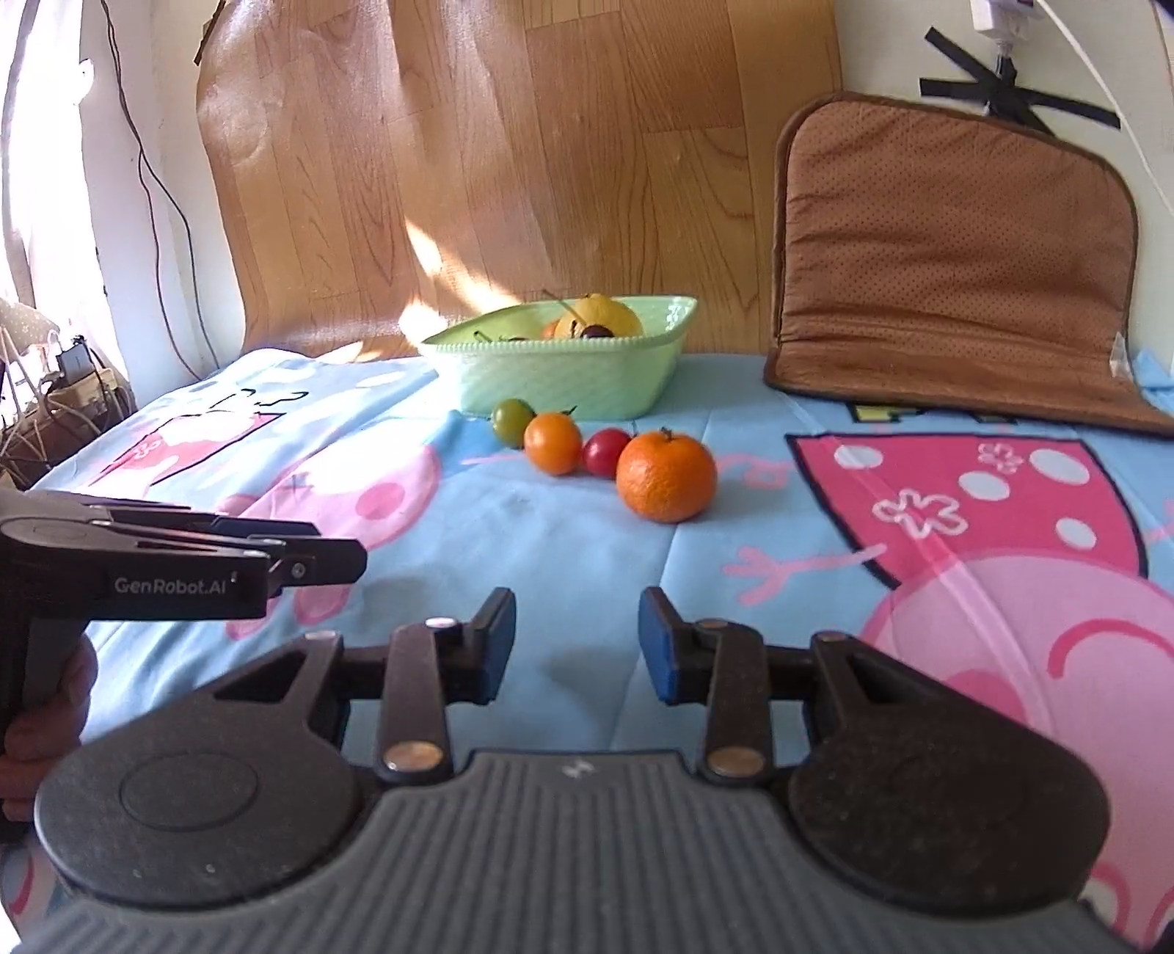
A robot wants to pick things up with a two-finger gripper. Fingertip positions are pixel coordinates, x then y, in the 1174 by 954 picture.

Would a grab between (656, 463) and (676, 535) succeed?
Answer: Yes

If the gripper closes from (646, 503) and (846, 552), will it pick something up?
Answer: No

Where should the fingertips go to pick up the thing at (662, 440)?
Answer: [[605, 478], [729, 518]]

